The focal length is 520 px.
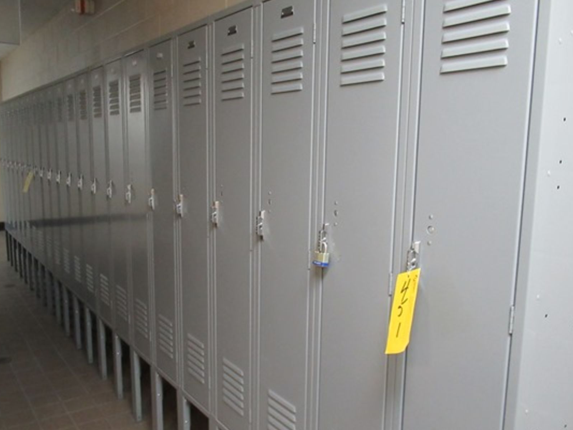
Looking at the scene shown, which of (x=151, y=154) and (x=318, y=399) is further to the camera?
(x=151, y=154)

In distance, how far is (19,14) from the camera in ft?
18.3

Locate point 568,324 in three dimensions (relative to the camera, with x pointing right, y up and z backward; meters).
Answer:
(0.68, -0.26, -1.25)

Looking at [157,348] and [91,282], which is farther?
[91,282]

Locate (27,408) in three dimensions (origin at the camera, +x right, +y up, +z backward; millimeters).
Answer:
(-1747, -1305, -3409)

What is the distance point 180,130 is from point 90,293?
2.02 meters

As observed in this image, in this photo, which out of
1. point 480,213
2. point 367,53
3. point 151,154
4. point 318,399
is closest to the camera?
point 480,213

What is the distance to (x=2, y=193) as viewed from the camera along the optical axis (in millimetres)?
7875

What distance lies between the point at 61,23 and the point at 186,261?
440 cm

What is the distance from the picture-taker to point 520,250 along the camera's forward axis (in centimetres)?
110

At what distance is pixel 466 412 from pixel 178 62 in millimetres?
1966

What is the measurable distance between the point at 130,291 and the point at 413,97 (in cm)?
241

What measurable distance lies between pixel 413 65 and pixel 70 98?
3.54 meters

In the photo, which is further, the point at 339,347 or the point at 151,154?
the point at 151,154

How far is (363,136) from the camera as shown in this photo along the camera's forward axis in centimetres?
146

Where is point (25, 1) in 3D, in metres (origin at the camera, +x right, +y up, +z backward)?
(-2.68, 2.18, -5.30)

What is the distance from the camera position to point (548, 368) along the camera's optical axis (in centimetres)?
120

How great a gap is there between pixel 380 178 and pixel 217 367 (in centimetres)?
129

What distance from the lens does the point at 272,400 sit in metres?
1.92

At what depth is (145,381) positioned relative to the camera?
395 centimetres

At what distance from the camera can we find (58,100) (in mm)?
4434

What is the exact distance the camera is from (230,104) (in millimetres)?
2081

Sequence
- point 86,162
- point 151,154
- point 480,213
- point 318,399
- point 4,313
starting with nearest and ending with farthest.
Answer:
1. point 480,213
2. point 318,399
3. point 151,154
4. point 86,162
5. point 4,313
